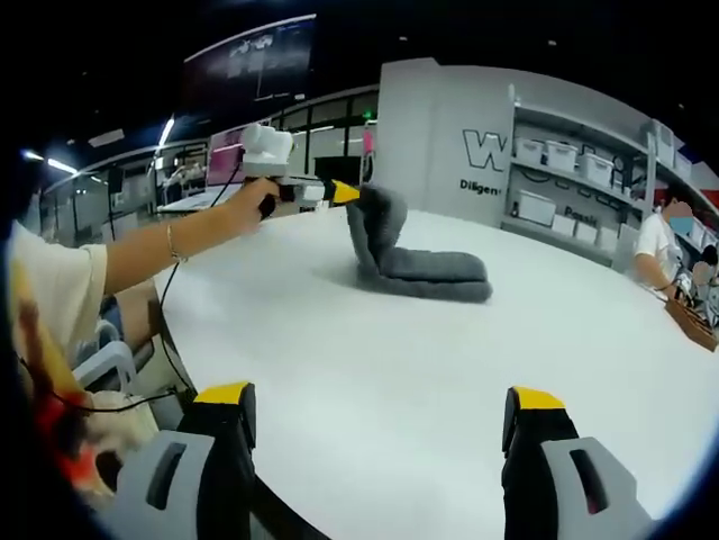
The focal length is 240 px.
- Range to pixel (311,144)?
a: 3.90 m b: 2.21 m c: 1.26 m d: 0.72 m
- a
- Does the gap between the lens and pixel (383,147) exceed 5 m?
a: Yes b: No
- b
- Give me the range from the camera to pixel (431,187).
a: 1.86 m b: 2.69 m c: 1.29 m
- b
